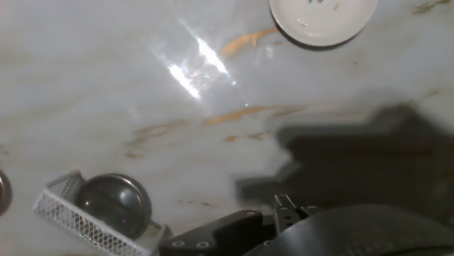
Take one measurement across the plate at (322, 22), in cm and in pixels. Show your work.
Real size ≈ 8.4 cm
Opposite edges: (277, 23), (366, 23)
Size in pixels = 366 - 277 = 89 px
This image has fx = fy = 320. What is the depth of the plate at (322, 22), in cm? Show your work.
Distance = focal length * real size / size in pixels = 320 * 8.4 / 89 = 30.2 cm
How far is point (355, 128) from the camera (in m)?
0.331
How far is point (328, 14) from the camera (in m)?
0.312
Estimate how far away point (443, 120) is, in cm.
32.8
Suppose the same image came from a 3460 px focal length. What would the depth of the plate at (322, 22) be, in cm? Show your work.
Distance = focal length * real size / size in pixels = 3460 * 8.4 / 89 = 326.6 cm
